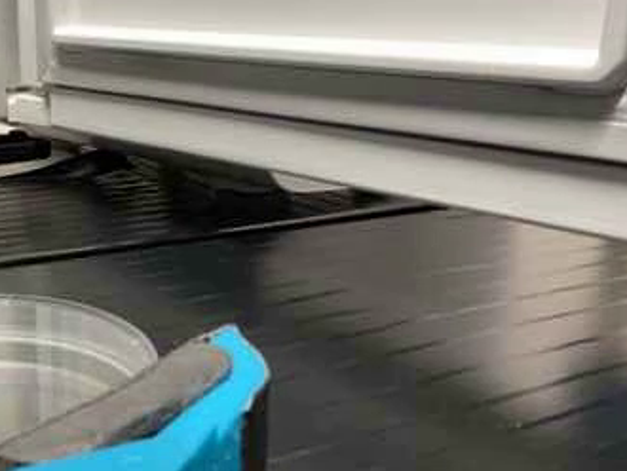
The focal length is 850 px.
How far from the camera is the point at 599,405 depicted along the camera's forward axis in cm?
22.5

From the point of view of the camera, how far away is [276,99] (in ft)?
1.010

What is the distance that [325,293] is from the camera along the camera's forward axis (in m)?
0.300

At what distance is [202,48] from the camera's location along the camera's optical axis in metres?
0.321

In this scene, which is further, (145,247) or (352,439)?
(145,247)

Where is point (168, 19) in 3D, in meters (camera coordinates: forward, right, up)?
(0.345, -0.059, 0.087)

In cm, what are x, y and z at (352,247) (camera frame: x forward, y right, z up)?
(35.8, 1.6, -0.5)

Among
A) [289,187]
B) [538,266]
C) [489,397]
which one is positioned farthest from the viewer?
[289,187]

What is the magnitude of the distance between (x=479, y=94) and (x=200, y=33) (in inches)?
4.90

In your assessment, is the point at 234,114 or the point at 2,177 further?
the point at 2,177

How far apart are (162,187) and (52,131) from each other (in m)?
0.066

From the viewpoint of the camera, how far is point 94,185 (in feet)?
1.513

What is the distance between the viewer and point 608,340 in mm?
269

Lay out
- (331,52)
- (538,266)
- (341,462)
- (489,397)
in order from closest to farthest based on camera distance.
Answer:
(341,462) < (489,397) < (331,52) < (538,266)

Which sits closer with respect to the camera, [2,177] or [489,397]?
[489,397]

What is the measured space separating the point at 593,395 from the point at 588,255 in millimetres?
137

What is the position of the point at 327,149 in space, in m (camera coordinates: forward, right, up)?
(0.298, 0.005, 0.030)

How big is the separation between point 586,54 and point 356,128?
8.0cm

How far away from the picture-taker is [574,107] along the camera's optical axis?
9.35 inches

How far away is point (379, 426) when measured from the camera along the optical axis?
8.12 inches

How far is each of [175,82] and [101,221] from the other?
0.265 feet

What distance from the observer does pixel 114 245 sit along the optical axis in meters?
0.349

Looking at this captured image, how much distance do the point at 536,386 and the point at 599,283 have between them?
0.100 metres
